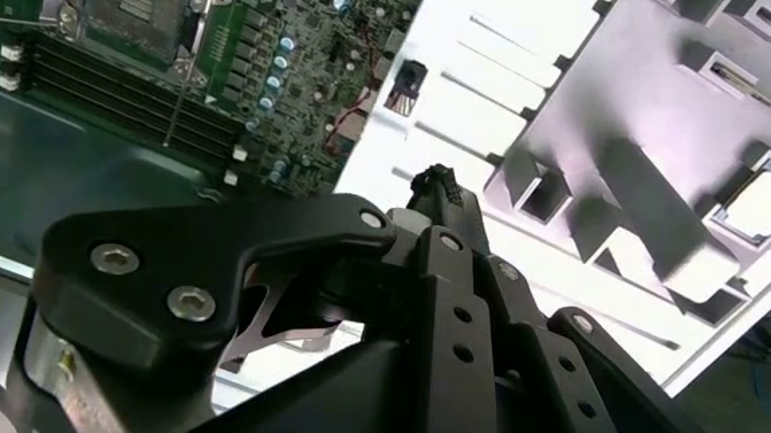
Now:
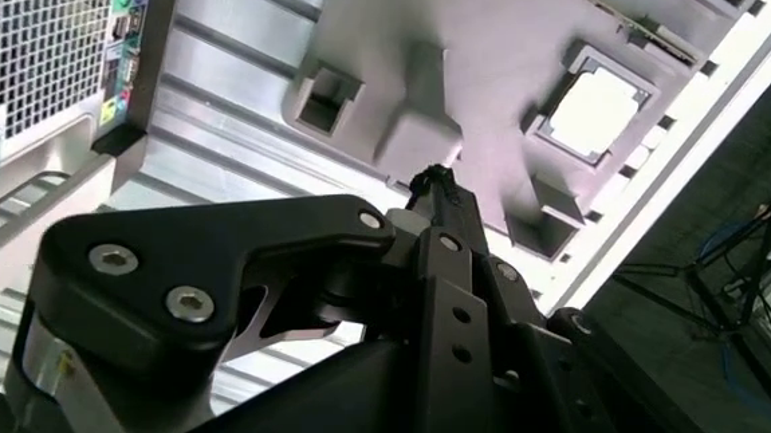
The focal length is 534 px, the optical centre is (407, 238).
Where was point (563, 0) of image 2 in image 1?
[752, 110]
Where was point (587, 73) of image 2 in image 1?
[767, 171]
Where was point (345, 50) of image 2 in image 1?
[553, 145]
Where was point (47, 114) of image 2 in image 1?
hidden
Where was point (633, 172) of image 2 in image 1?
out of view
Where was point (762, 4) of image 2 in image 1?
out of view
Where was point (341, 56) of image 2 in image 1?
[548, 151]
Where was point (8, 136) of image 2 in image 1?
hidden
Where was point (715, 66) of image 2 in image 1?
out of view
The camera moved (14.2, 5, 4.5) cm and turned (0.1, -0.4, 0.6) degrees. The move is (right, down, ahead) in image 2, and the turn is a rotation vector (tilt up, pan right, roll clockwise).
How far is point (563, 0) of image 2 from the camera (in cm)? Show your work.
Same point in image 1: (752, 110)
Lens distortion: small
Without the rotation = (752, 110) rotated by (-0.1, 0.4, -0.6) degrees = (756, 107)
Shift in x = 756 − 563 = 193 px
Pixels from centre = 756 − 407 = 349 px
Depth = (focal length × move right − pixels from centre × move ahead) / shift = (534 × 14.2 − 349 × 4.5) / 193 = (7582.8 − 1570.5) / 193 = 6012.3 / 193 = 31.2 cm
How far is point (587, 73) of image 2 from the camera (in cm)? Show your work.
Same point in image 1: (767, 171)
Lens distortion: small
Without the rotation = (767, 171) rotated by (-0.1, 0.4, -0.6) degrees = (772, 168)
Shift in x = 772 − 587 = 185 px
Pixels from centre = 772 − 407 = 365 px
Depth = (focal length × move right − pixels from centre × move ahead) / shift = (534 × 14.2 − 365 × 4.5) / 185 = (7582.8 − 1642.5) / 185 = 5940.3 / 185 = 32.1 cm
